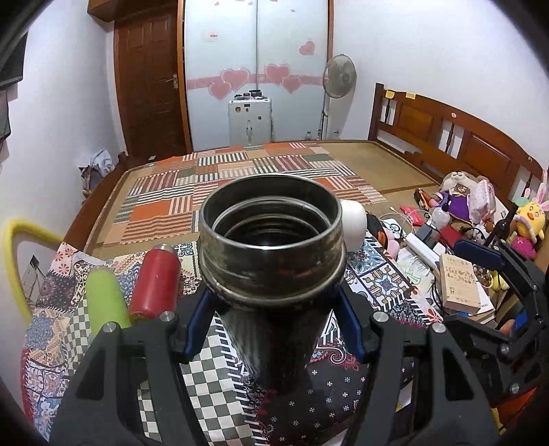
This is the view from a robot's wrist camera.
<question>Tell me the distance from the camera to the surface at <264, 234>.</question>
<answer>0.12 m.</answer>
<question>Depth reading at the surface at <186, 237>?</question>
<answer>0.64 m.</answer>
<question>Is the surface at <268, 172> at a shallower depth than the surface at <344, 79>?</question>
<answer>Yes.</answer>
